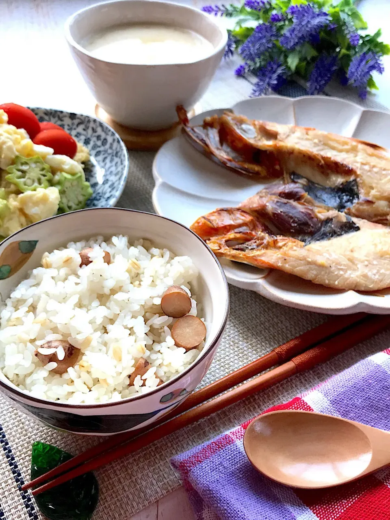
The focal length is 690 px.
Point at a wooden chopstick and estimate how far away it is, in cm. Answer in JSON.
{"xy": [216, 388], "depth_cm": 36.6}
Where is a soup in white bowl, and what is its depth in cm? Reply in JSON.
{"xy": [148, 44], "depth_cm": 51.8}
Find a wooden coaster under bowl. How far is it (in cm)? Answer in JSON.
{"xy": [141, 135], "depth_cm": 51.8}
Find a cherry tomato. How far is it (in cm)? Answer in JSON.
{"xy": [57, 142], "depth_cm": 44.8}
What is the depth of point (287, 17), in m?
0.587
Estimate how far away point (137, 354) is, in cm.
34.2
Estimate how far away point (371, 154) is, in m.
0.460
